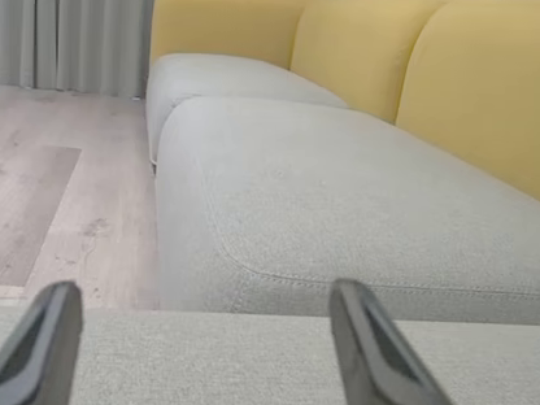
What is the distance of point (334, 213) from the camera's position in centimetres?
74.8

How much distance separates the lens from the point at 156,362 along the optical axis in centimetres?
35.7

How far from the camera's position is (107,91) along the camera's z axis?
358.6 cm

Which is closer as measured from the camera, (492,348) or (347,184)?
(492,348)

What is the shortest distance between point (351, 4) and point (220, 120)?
1097 millimetres

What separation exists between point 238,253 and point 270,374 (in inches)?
12.27

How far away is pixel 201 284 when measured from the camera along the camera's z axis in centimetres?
67.8

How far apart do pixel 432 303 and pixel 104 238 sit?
1041 mm

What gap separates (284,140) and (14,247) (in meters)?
0.697

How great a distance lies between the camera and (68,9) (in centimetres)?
342.4

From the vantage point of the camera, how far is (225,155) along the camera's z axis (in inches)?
39.41

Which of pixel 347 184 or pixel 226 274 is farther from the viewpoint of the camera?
pixel 347 184

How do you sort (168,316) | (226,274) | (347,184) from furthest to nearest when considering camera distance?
(347,184) > (226,274) > (168,316)

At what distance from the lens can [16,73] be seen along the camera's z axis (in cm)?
345.0

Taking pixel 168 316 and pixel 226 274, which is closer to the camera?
pixel 168 316

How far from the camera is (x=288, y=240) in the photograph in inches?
26.73

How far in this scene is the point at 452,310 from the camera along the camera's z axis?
25.71 inches

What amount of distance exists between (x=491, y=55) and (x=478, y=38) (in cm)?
8.3

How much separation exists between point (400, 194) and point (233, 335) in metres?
0.475

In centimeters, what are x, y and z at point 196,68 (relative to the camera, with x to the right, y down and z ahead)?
(-25.6, -45.9, 219.9)

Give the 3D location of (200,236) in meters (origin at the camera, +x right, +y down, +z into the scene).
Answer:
(-0.083, 0.041, 0.742)

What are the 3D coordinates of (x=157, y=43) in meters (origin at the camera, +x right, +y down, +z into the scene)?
(-0.503, -0.704, 2.834)

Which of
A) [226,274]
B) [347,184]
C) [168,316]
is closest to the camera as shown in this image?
[168,316]
